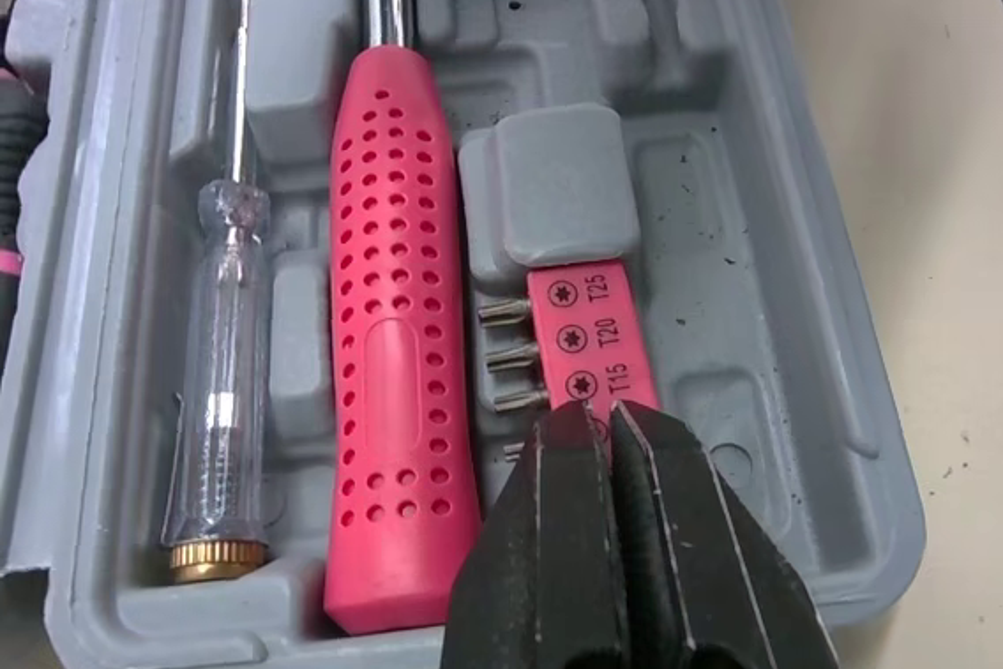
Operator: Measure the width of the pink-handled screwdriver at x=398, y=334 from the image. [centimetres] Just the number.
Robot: 2.1
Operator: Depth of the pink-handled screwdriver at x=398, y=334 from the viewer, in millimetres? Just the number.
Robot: 111
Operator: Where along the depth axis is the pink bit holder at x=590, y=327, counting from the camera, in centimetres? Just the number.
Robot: 11.2
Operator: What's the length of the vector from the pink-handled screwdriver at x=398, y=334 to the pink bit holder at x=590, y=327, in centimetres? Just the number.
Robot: 3.1
